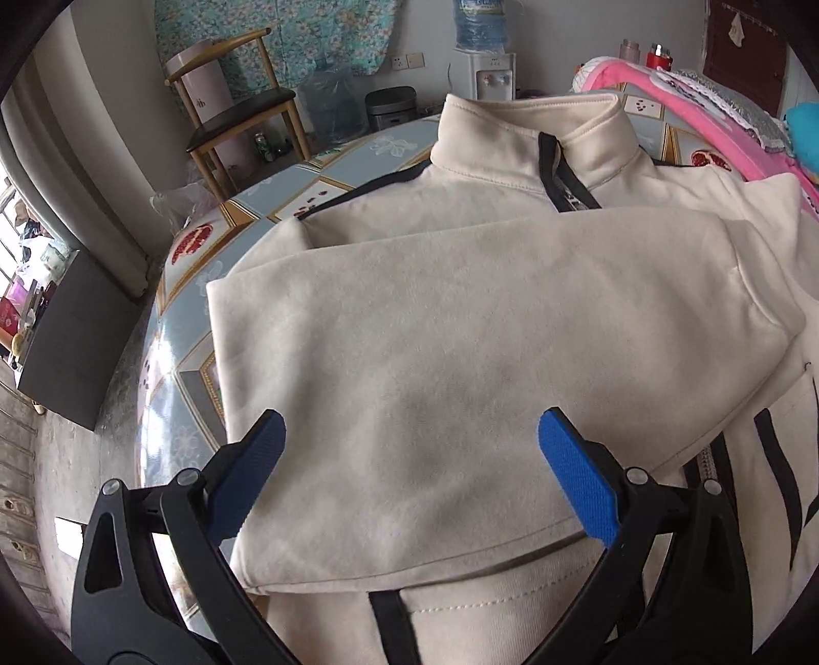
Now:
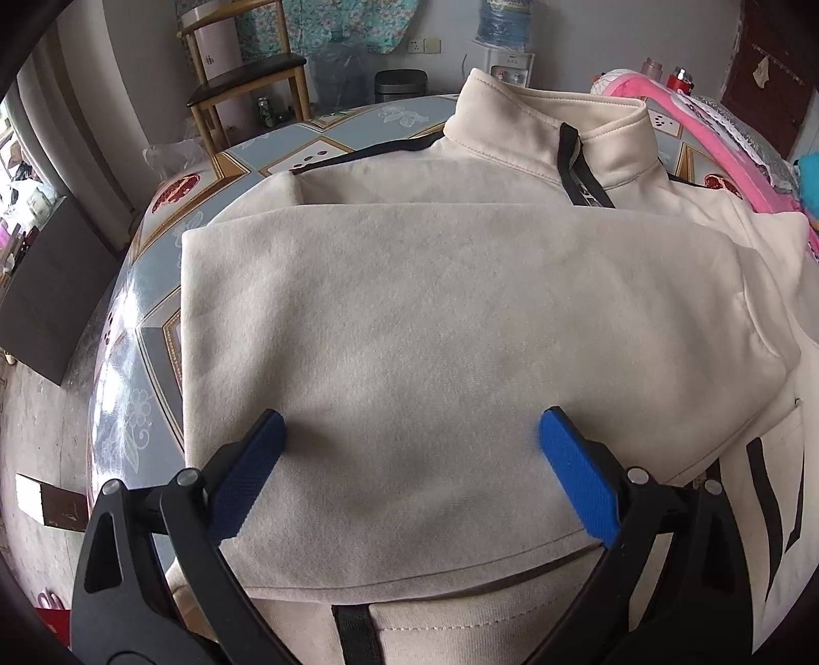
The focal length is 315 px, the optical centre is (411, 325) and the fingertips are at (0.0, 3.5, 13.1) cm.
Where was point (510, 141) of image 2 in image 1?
[492, 160]
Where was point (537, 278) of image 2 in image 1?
[528, 289]
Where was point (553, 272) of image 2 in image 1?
[543, 280]
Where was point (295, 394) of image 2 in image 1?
[324, 414]
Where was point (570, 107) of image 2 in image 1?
[547, 113]
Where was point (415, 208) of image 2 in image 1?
[412, 240]
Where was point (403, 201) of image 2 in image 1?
[401, 233]
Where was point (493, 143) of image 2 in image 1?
[477, 164]
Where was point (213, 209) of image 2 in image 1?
[231, 258]
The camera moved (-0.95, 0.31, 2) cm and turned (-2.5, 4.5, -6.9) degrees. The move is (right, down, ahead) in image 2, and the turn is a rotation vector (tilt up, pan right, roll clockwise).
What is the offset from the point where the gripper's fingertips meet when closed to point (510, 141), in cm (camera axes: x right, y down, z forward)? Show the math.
In image 1: (492, 160)
Lens distortion: too large to triangulate
Depth by eye ≈ 18.3 cm
Right of the camera ≈ 6.8 cm
Down from the camera ≈ -12.7 cm
Offset = (right, down, depth) − fingertips = (6.8, -12.7, 18.3) − (0.0, 3.5, 13.1) = (6.8, -16.2, 5.2) cm
Would closing now pinch that exact spot? no
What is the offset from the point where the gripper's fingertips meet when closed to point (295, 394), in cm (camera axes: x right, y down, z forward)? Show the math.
In image 1: (324, 414)
Lens distortion: small
Without the rotation = (324, 414) rotated by (2.5, -4.5, 6.9) degrees = (288, 389)
Parallax in x = 288 − 295 = -7 px, too small to triangulate
Depth by eye ≈ 11.5 cm
Right of the camera ≈ -4.5 cm
Down from the camera ≈ 2.7 cm
Offset = (right, down, depth) − fingertips = (-4.5, 2.7, 11.5) − (0.0, 3.5, 13.1) = (-4.5, -0.8, -1.6) cm
Would closing now pinch that exact spot? maybe
